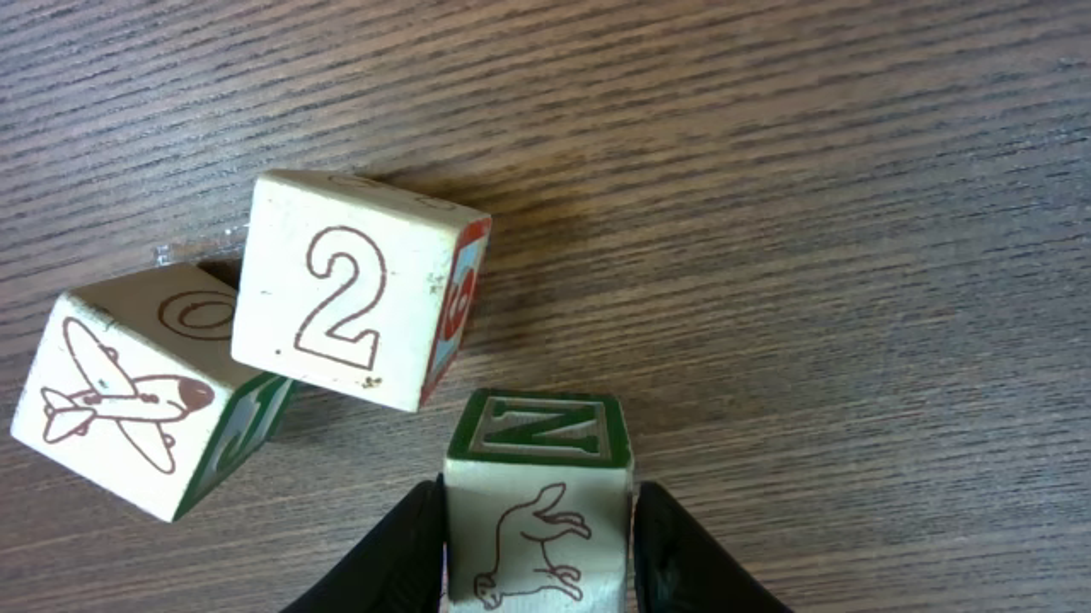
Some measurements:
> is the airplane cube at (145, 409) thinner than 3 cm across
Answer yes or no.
no
